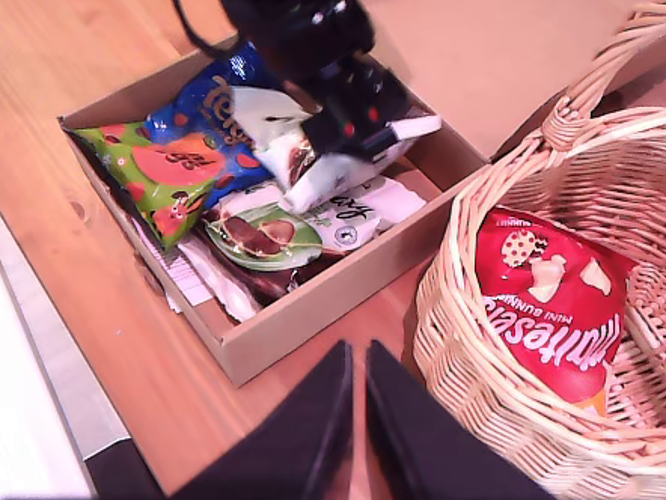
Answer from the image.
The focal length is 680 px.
Question: The woven basket seen at (505, 413) is how far from the camera? Answer in m.
Answer: 0.305 m.

Question: From the viewpoint of this shot, is the box seen at (323, 300) under 0.22 m away? Answer yes or no.
Answer: No.

Question: Which is the closer of the two, the surface at (603, 353) or the surface at (291, 485)?
Answer: The surface at (291, 485).

Question: From where the camera stands, is the surface at (577, 231) or the red bag seen at (543, 300) closer?
Answer: The red bag seen at (543, 300).

Question: Please compute the straight-line distance between the red bag seen at (543, 300) and the woven basket seen at (505, 413). Answer in m.
Answer: 0.090 m.

Question: Checking: how far is the box seen at (323, 300) from the surface at (636, 172)? Answer in m.
Answer: 0.201 m.

Question: Is the surface at (636, 172) at less than 0.29 m from the camera? Answer yes or no.
Answer: No.

